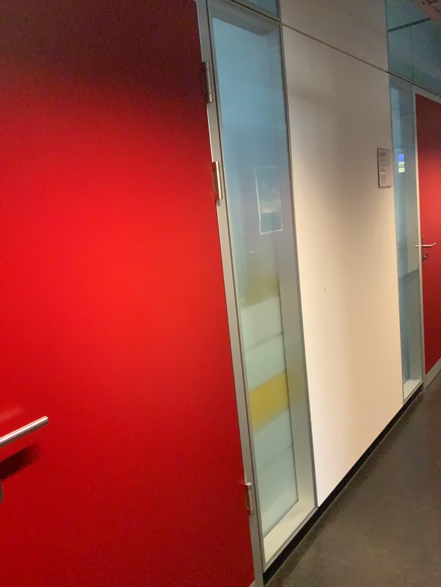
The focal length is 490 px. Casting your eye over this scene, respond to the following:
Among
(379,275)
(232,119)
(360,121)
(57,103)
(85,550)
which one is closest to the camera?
(57,103)

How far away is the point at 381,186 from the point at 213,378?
1.78m

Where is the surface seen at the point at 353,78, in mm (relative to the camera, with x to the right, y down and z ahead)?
(689, -1074, 2506)

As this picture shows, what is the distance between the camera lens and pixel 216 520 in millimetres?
1648

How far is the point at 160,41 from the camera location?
1.39 meters

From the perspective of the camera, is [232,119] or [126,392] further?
[232,119]

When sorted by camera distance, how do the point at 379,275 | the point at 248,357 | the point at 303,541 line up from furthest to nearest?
the point at 379,275 > the point at 303,541 > the point at 248,357

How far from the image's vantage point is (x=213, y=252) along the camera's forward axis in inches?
63.9

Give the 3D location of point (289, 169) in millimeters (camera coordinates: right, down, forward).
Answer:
(289, -486, 2018)

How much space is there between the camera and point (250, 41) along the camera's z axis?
1896 millimetres

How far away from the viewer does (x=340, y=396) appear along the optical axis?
2434 millimetres

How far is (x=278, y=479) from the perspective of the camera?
83.2 inches

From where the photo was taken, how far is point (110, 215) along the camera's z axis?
1.26 m

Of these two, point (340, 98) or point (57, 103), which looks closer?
point (57, 103)

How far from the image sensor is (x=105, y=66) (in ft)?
4.05

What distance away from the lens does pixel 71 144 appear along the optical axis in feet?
3.81

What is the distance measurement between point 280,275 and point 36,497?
1.27 meters

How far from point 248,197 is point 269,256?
0.26 meters

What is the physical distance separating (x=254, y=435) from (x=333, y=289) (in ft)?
2.60

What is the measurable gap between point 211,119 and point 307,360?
3.70ft

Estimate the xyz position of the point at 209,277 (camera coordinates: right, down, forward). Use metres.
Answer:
(-0.03, -0.03, 1.61)

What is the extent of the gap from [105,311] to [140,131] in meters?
0.50
